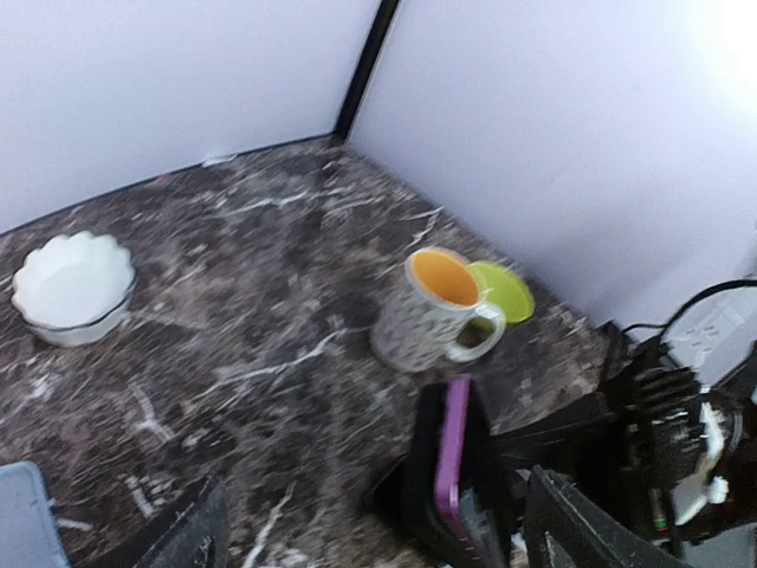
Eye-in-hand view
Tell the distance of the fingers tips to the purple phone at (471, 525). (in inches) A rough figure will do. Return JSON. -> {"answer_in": 3}
